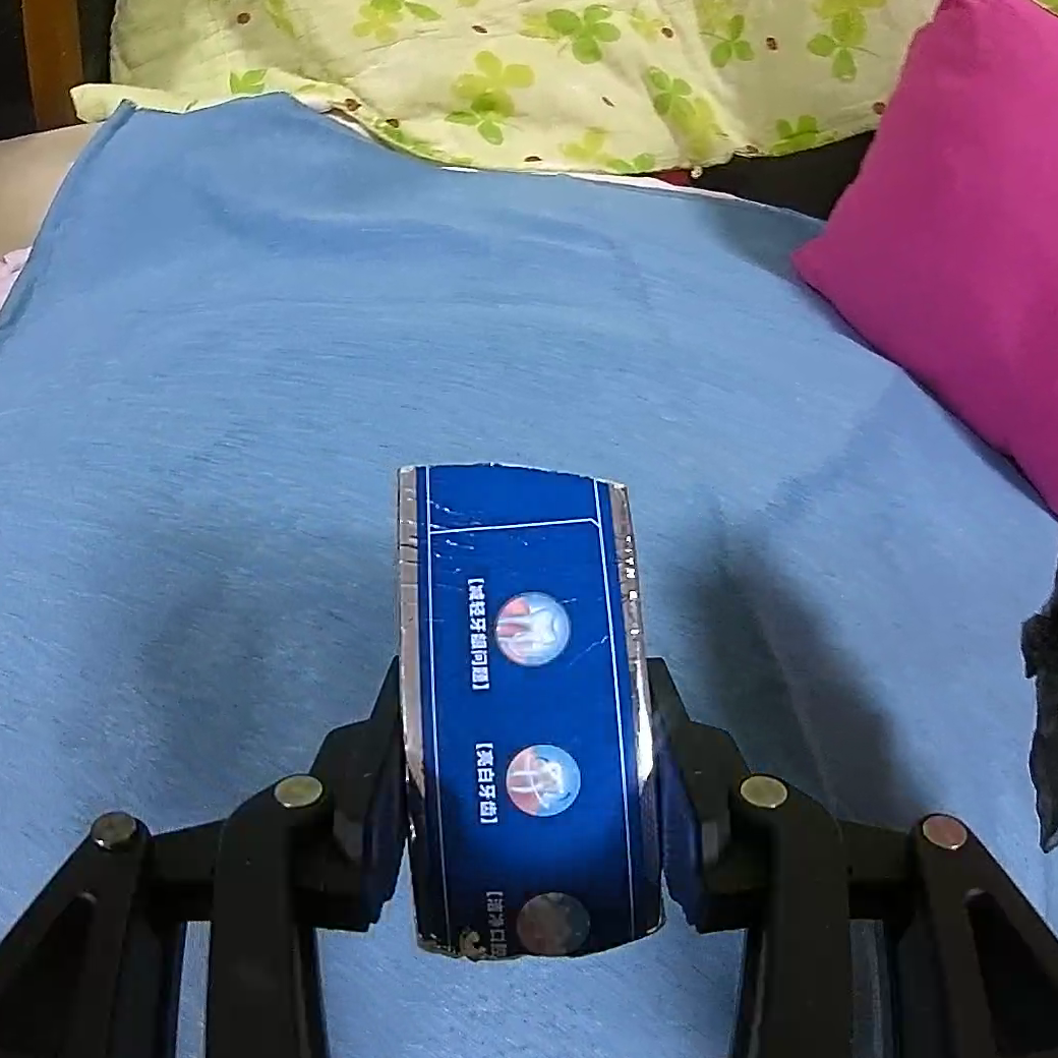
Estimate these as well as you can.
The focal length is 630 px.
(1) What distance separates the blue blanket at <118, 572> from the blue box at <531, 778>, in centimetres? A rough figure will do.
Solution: Around 25 cm
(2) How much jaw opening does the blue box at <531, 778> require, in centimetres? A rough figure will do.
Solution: Around 4 cm
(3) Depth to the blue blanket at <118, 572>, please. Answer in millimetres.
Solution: Around 249 mm
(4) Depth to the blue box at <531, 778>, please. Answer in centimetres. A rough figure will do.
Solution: Around 9 cm
